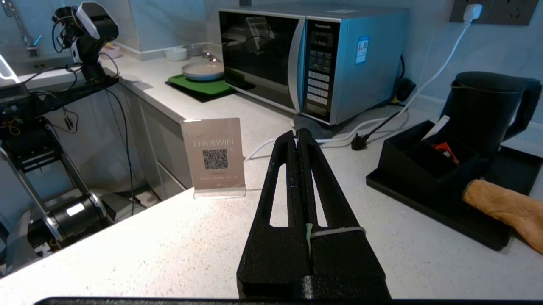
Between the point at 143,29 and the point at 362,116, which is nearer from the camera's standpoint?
the point at 362,116

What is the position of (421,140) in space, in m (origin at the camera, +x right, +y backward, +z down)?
(0.301, -0.557, -0.031)

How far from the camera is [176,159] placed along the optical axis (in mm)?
1132

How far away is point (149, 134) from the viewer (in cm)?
129.5

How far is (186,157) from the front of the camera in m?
1.039

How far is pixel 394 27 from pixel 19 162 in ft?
4.358

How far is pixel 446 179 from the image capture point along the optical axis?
1.560 feet

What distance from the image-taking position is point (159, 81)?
44.91 inches

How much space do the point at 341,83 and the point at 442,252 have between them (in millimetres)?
413

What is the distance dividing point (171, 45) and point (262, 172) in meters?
1.202

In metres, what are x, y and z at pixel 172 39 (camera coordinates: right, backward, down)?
(-0.539, -1.473, -0.622)

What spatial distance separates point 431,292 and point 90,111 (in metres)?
1.638

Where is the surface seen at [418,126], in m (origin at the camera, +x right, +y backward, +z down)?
(0.309, -0.586, -0.062)

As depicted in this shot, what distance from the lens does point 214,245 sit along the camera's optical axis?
1.449 feet

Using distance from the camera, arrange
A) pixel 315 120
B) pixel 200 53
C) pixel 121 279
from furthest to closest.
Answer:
pixel 200 53
pixel 315 120
pixel 121 279

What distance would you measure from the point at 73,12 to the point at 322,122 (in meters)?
1.004

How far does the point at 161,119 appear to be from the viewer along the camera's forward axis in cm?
108.0

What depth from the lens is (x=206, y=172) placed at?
0.523m

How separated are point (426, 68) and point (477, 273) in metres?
0.614

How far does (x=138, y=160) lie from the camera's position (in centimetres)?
167.7

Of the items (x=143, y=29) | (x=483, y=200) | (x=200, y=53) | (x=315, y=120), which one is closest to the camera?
(x=483, y=200)

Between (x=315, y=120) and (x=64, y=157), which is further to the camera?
(x=64, y=157)

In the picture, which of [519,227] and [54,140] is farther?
[54,140]
